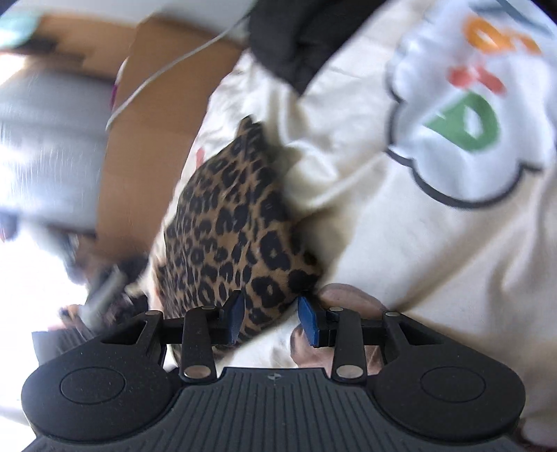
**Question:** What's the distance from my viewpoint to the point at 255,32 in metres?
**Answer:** about 0.255 m

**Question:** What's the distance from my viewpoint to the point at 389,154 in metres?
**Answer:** about 0.123 m

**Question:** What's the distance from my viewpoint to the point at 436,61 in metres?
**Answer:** about 0.094 m

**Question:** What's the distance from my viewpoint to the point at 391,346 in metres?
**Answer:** about 0.072 m

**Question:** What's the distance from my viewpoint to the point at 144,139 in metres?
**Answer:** about 0.503 m

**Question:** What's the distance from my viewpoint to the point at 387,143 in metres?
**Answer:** about 0.125 m

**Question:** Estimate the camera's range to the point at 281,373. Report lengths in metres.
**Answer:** about 0.057 m

